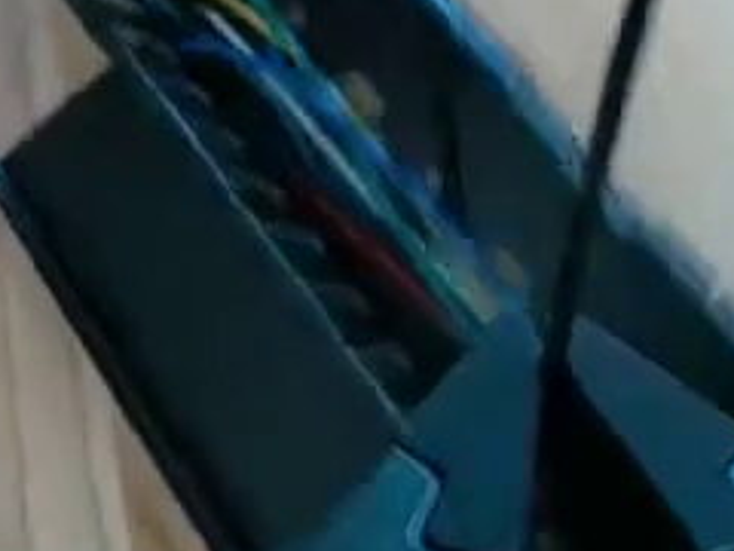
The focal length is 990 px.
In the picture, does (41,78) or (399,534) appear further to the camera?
(41,78)

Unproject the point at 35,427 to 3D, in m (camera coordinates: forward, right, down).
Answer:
(0.224, -0.070, 0.032)

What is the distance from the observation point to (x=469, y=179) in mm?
197

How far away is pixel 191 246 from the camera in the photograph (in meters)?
0.214

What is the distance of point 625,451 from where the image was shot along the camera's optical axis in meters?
0.073

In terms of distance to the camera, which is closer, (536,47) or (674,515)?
(674,515)

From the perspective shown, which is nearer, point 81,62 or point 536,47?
point 536,47

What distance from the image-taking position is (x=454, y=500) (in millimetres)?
66

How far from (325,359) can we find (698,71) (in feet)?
0.305

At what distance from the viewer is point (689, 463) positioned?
0.070m

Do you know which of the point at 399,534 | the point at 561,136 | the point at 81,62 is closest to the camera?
the point at 399,534

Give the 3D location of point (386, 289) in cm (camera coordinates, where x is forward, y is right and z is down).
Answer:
(19.9, 0.5, 0.3)

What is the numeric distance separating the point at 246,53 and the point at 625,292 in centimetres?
9.6

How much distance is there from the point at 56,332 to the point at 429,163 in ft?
0.298

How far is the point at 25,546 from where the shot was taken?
0.725 ft

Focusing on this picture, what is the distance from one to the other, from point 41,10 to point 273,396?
0.363 feet

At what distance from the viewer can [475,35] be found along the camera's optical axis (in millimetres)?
202

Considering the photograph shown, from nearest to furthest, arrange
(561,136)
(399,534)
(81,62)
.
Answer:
(399,534) < (561,136) < (81,62)

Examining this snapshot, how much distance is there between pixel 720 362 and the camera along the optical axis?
17.6 centimetres

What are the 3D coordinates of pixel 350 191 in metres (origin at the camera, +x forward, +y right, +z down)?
(0.204, -0.003, -0.017)

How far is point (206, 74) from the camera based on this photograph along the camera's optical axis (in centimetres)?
21.9
